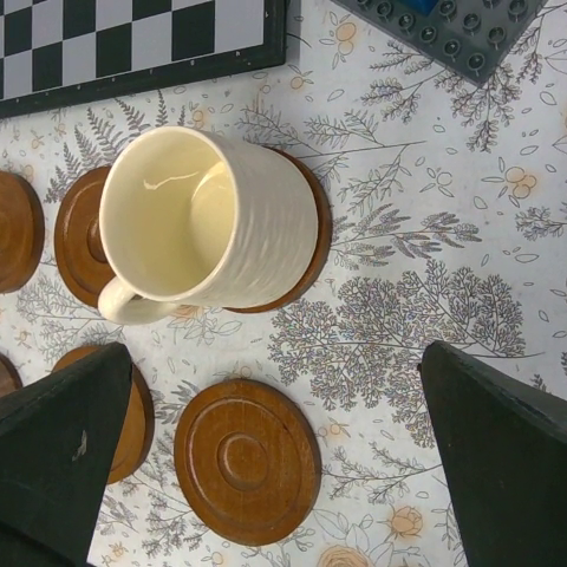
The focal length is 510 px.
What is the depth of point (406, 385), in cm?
30.1
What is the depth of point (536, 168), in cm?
26.9
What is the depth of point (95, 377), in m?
0.120
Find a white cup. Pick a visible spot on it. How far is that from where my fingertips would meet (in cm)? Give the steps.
Where the fingertips would meet: pixel (276, 352), depth ≈ 14.9 cm
White cup: pixel (209, 225), depth ≈ 33.7 cm
Forward = object depth - fingertip depth = 33.7 - 14.9 = 18.8 cm
Right of the fingertips ≈ -4.5 cm
Down from the fingertips ≈ -6.1 cm
Straight-line distance = √(forward² + right² + down²) = √(18.8² + (-4.5)² + (-6.1)²) = 20.3 cm
